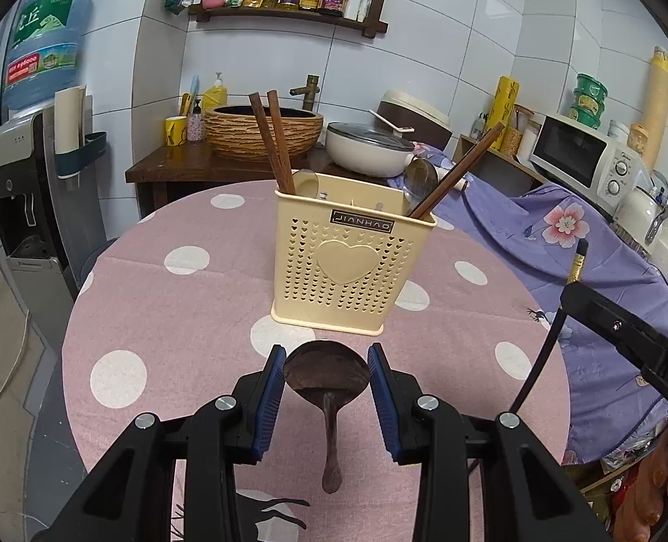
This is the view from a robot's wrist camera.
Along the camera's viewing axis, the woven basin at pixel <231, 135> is 26 inches out.
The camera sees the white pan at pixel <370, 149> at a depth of 29 inches.
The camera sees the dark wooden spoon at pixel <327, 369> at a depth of 5 inches.
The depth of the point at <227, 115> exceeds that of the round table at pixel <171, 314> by 14 inches.
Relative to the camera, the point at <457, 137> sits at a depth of 46 inches.
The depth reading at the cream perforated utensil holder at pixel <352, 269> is 10 inches.
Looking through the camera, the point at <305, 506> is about 6 inches away.
